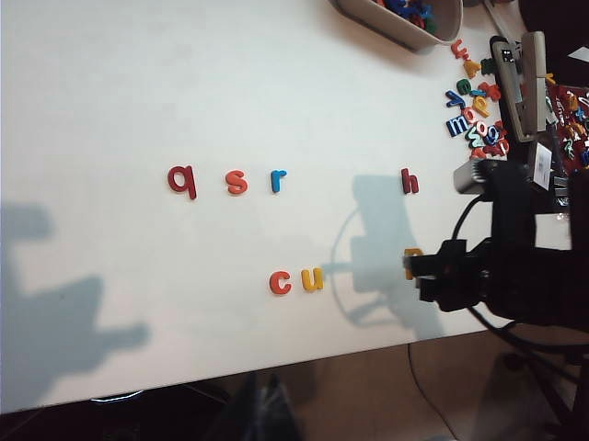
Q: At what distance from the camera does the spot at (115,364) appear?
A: 35.0cm
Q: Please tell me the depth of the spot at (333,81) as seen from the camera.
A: 50.1cm
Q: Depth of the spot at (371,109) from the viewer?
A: 52.4cm
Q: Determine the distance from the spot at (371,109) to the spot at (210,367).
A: 35.3cm
